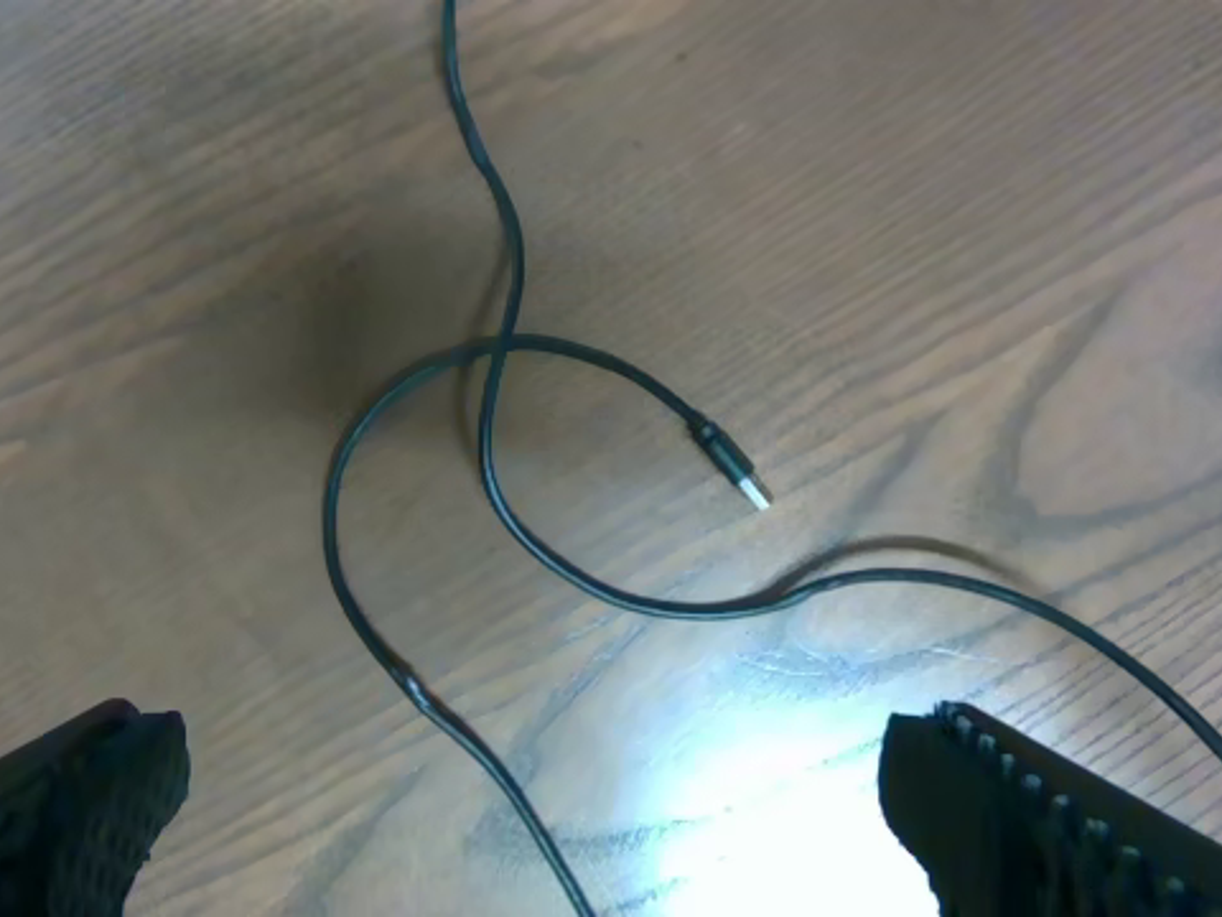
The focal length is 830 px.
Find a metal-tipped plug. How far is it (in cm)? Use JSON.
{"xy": [721, 449], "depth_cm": 29.5}
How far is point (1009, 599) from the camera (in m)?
0.28
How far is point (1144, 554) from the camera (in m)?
0.28
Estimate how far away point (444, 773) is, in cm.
29.1
